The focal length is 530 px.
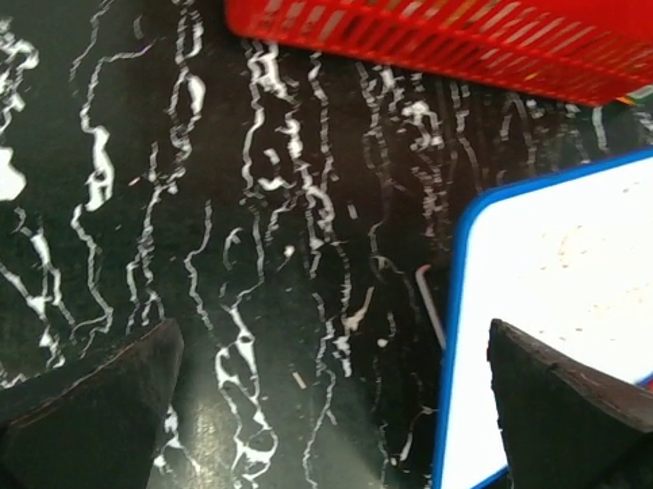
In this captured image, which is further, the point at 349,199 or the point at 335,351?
the point at 349,199

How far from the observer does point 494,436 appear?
0.325 meters

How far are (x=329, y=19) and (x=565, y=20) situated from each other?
168 mm

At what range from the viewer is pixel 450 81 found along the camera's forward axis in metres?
0.462

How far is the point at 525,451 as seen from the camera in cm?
11.3

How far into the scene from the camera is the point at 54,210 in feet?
0.982

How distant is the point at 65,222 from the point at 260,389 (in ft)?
0.489

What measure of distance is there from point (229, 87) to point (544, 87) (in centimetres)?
28.8

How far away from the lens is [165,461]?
287 millimetres

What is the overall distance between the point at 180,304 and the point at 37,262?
80mm

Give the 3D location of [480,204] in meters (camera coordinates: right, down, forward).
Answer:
(0.070, -0.018, 0.239)

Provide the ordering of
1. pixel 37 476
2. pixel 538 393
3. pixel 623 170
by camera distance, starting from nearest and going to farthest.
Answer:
pixel 37 476
pixel 538 393
pixel 623 170

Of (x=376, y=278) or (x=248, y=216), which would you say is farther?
(x=376, y=278)

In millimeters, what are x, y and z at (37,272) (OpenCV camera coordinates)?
(-157, 15, 287)

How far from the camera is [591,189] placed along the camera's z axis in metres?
0.278

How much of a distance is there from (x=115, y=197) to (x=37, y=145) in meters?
0.051

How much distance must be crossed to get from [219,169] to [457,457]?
0.768ft

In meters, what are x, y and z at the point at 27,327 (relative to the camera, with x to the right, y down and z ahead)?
(-0.158, 0.044, 0.278)

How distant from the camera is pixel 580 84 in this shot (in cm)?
47.4

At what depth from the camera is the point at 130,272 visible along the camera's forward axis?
1.008 feet

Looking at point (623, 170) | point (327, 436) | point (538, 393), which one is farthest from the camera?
point (327, 436)

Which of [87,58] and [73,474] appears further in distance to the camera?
[87,58]

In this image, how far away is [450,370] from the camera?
0.273 metres
